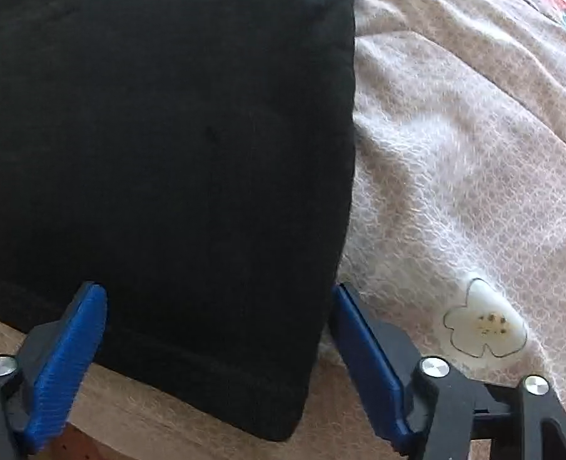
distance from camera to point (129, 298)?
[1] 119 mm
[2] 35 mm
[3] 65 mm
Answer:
[1] 119 mm
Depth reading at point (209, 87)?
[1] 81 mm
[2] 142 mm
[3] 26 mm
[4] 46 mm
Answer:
[2] 142 mm
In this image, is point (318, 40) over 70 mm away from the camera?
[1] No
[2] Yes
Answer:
[2] Yes
